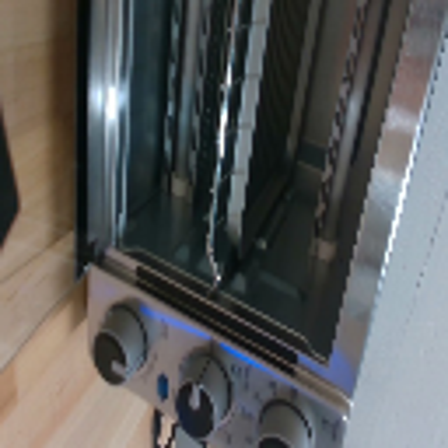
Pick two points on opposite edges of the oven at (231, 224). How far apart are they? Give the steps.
Physical span ≈ 21.3 cm
Opposite edges: (78, 224), (397, 224)
Span in pixels = 397 − 78 = 319 px
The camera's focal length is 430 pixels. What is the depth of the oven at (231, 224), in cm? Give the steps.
Depth = focal length × physical span ÷ span in pixels = 430 × 21.3 ÷ 319 = 28.7 cm
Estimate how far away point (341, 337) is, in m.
0.276
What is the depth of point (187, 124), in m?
0.380
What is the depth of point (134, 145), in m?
0.351
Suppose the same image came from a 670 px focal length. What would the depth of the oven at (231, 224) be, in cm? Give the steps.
Depth = focal length × physical span ÷ span in pixels = 670 × 21.3 ÷ 319 = 44.7 cm
